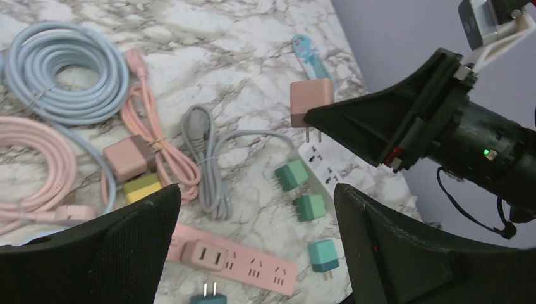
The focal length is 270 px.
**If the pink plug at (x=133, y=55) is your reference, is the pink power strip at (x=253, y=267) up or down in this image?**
Down.

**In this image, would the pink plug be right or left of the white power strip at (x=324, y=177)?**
Left.

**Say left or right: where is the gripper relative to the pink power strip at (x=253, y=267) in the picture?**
Right.

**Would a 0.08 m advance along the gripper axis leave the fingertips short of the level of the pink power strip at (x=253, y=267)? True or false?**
False.

